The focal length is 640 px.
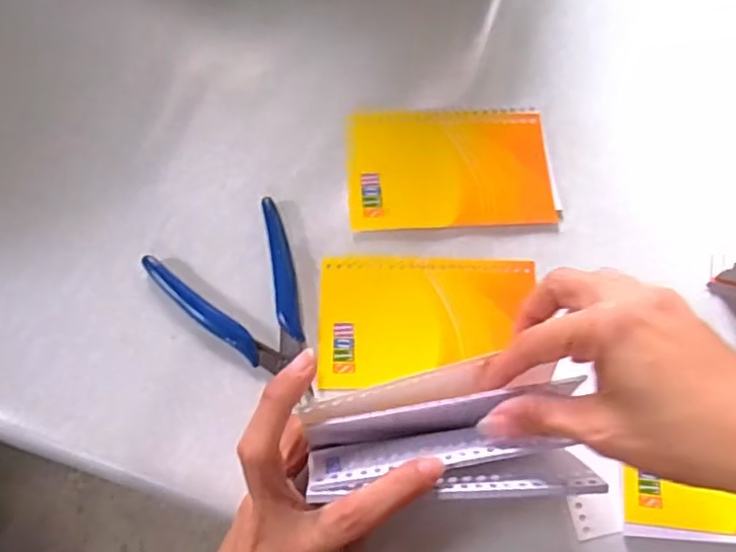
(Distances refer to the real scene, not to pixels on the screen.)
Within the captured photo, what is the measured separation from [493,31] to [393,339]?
0.243 metres

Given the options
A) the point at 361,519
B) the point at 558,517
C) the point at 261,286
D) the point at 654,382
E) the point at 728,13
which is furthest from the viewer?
the point at 728,13

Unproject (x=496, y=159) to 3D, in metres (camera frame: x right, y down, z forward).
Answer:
(0.083, -0.073, 0.406)

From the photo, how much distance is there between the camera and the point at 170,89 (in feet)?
1.433

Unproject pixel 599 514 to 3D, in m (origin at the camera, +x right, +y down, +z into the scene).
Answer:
(0.124, 0.127, 0.329)

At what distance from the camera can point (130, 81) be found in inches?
17.21

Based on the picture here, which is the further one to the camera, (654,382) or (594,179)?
(594,179)

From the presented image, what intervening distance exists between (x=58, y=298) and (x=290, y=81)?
20.2 cm

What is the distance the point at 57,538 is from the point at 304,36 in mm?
912

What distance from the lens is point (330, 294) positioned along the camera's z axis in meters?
0.380

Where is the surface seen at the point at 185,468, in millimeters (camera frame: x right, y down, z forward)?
(-95, 103, 340)

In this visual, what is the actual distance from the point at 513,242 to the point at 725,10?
0.234 m

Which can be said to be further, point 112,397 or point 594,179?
point 594,179

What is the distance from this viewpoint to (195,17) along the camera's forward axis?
18.24 inches

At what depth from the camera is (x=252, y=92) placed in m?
0.438

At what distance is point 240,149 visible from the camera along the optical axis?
419 millimetres

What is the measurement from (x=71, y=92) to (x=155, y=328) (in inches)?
6.97

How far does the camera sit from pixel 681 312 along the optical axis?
23.9 cm

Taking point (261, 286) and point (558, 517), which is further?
point (261, 286)

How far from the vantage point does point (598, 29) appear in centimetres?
45.5

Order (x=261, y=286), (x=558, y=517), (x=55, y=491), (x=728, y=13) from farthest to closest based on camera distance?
(x=55, y=491), (x=728, y=13), (x=261, y=286), (x=558, y=517)

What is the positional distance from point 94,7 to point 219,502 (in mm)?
343

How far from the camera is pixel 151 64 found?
443mm
